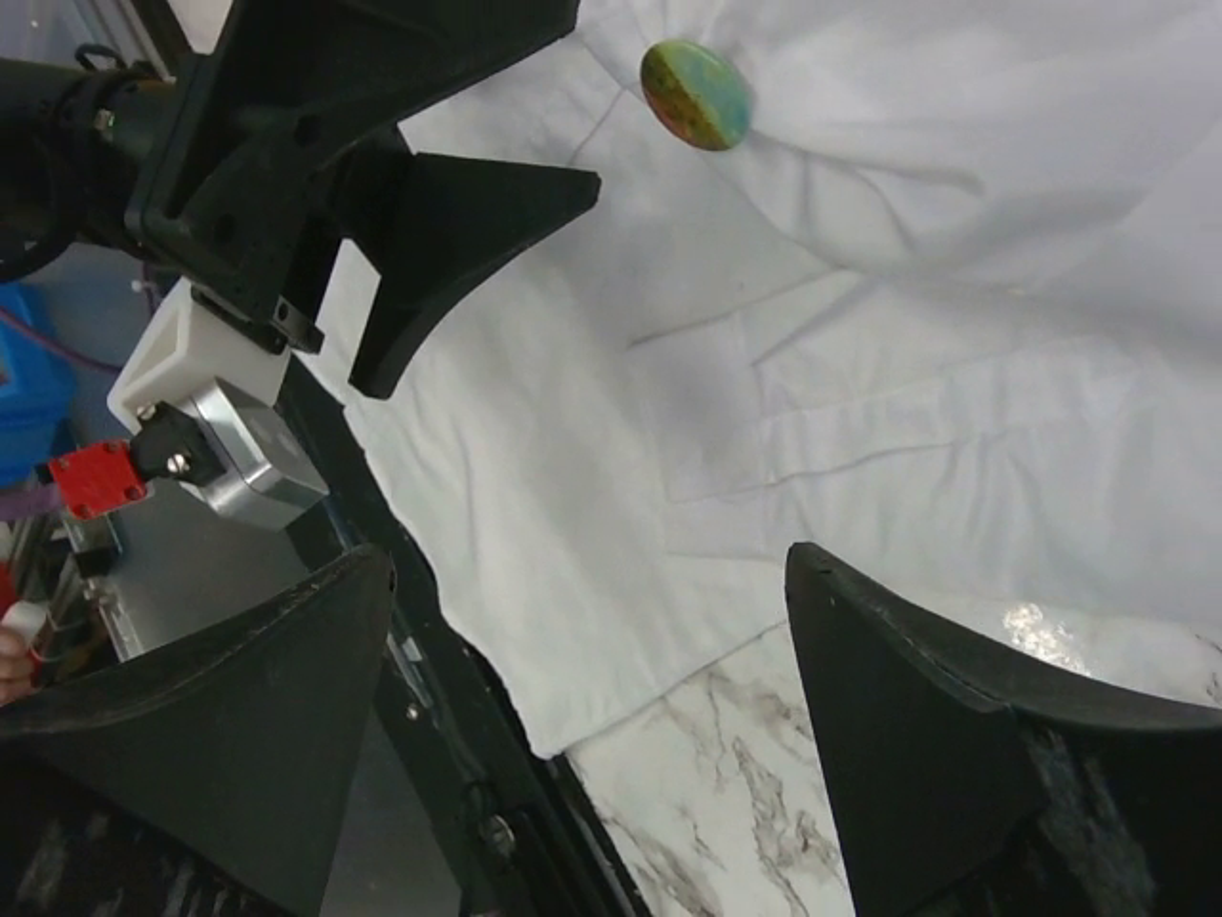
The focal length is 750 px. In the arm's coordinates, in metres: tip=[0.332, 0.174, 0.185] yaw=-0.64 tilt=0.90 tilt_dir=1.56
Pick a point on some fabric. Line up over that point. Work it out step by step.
Fabric: pixel (902, 333)
Where the gripper would land: (861, 446)
Offset right in the image ≈ 0.012 m
Offset up in the image ≈ 0.041 m
Image right, in the arm's axes = (cos(yaw), sin(yaw)) = (cos(-0.64), sin(-0.64)) = (0.802, -0.597)
Image up, in the arm's axes = (-sin(yaw), cos(yaw)) = (0.597, 0.802)
Move = offset right · image right + offset up · image up = 0.012 · (0.802, -0.597) + 0.041 · (0.597, 0.802) = (0.034, 0.026) m
Goal = tip + move = (0.332, 0.174) + (0.034, 0.026) = (0.366, 0.200) m
Length of the move = √(0.034² + 0.026²) = 0.043 m
Lined up before the move (within 0.02 m)? 0.043 ≥ 0.02, so no
